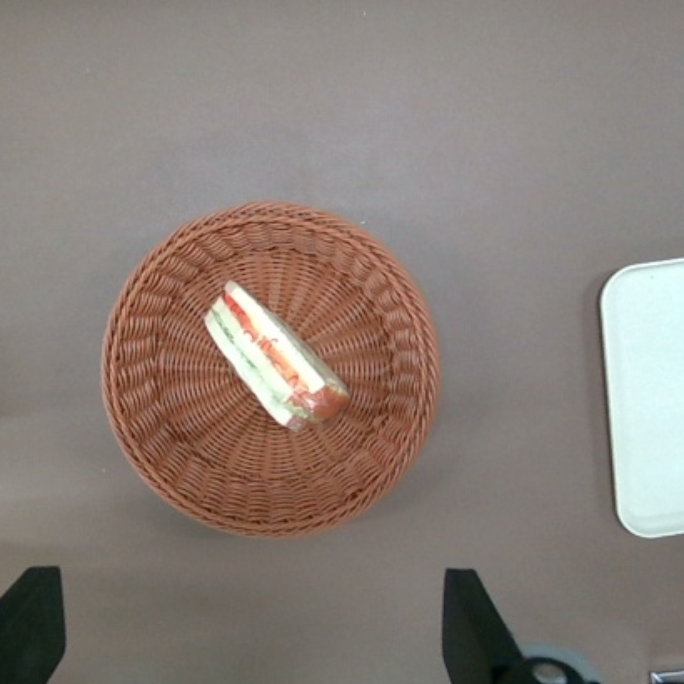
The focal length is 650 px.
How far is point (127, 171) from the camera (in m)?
0.59
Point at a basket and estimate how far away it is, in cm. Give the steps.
Location: (152, 446)
Edge pixels: (100, 370), (439, 370)
Apparent span = 439 − 100 = 339 px
True span ≈ 29.2 cm
Distance = focal length × true span ÷ apparent span = 650 × 29.2 ÷ 339 = 56.0 cm
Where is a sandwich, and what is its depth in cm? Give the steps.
Location: (274, 357)
Edge pixels: (245, 383), (294, 333)
Apparent span = √((294 − 245)² + (383 − 333)²) = 70 px
True span ≈ 5.6 cm
Distance = focal length × true span ÷ apparent span = 650 × 5.6 ÷ 70 = 52.0 cm
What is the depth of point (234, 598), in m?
0.65
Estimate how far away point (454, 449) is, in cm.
62.5
